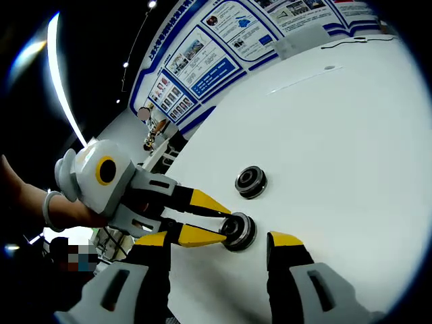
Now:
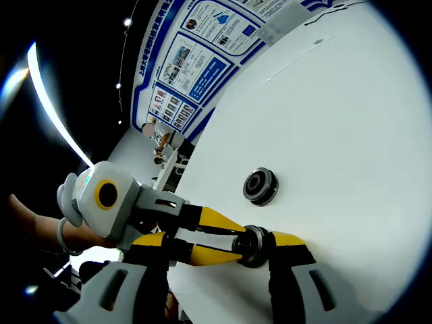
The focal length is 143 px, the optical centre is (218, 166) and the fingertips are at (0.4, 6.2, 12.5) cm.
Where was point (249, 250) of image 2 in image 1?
[234, 234]
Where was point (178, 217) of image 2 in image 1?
[170, 197]
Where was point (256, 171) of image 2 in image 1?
[250, 168]
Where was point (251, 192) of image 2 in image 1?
[242, 185]
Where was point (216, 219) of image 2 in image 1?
[205, 201]
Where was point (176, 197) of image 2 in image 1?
[169, 179]
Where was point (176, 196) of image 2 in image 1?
[169, 178]
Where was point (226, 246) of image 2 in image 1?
[212, 227]
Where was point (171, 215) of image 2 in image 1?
[164, 195]
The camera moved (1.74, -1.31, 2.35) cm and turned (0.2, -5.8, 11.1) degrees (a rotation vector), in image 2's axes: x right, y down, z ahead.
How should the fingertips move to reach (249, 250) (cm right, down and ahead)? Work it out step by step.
In image 1: (234, 234)
Lens distortion: too large to triangulate
Estimated depth ≈ 11.2 cm
Right of the camera ≈ 2.8 cm
Down from the camera ≈ 7.6 cm
From the fingertips = (right, down, depth) - fingertips = (2.8, 7.6, 11.2) - (0.4, 6.2, 12.5) = (2.4, 1.4, -1.3) cm
Between the fingers? maybe
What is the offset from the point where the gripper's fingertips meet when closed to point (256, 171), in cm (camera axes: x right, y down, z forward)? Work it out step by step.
In image 1: (250, 168)
Lens distortion: small
Without the rotation = (250, 168) rotated by (-0.2, 5.8, -11.1) degrees = (265, 161)
Parallax in y = 161 - 171 = -10 px
Pixels from centre = 161 - 166 = -5 px
Depth = (focal length * move down - pixels from centre * move ahead) / parallax = (143 * (-1.31) - (-5) * 2.35) / (-10) = (-187.33 - (-11.75)) / (-10) = -175.58 / (-10) = 17.6 cm
Right of the camera ≈ 4.8 cm
Down from the camera ≈ 0.6 cm
From the fingertips = (right, down, depth) - fingertips = (4.8, 0.6, 17.6) - (0.4, 6.2, 12.5) = (4.4, -5.6, 5.1) cm
Between the fingers? no
